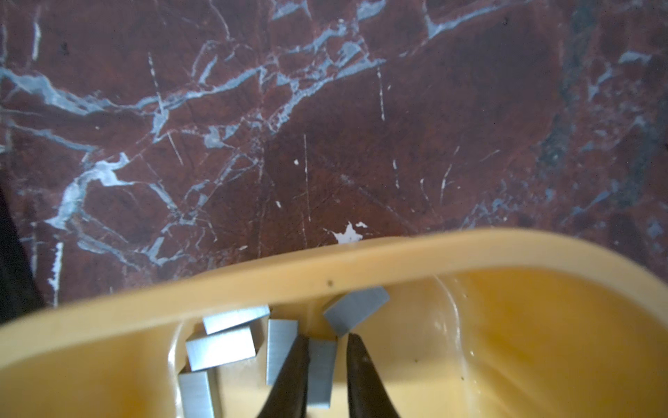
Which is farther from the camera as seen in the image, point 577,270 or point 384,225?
point 384,225

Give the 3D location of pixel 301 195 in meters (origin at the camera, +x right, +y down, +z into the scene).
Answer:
(-0.011, -0.006, 0.103)

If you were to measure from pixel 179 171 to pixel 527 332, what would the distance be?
14.0 centimetres

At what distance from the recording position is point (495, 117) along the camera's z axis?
4.12 inches

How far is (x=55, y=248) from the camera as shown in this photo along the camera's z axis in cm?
10.0

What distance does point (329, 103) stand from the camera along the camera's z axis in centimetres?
10.2

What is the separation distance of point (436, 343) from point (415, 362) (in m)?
0.01

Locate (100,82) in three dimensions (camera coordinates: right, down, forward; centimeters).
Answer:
(-9.3, -5.0, 9.8)

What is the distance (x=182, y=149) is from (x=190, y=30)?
0.151 feet

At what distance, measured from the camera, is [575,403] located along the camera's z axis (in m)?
0.07

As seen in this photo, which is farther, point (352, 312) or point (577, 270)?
point (352, 312)

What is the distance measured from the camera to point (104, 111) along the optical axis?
98 millimetres

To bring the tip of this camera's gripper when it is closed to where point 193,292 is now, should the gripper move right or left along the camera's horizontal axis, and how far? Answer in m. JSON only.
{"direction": "left", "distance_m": 0.020}

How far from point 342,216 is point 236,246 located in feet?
0.16

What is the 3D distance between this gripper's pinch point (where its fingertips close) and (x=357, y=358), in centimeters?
2.2

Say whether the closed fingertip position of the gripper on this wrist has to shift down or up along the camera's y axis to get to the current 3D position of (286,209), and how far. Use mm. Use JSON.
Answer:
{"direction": "up", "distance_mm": 51}

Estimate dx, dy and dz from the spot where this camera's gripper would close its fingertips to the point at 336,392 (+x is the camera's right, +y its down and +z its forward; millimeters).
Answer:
(6, 25, 10)

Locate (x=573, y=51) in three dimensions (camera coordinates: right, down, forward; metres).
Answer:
(0.110, -0.066, 0.104)

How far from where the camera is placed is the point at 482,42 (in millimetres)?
103

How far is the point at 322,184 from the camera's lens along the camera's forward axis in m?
0.10

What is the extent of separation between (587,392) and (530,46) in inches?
4.80

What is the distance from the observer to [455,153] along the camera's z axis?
10.5 centimetres

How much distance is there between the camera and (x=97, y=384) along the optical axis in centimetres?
7.2

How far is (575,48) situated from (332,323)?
0.15 meters
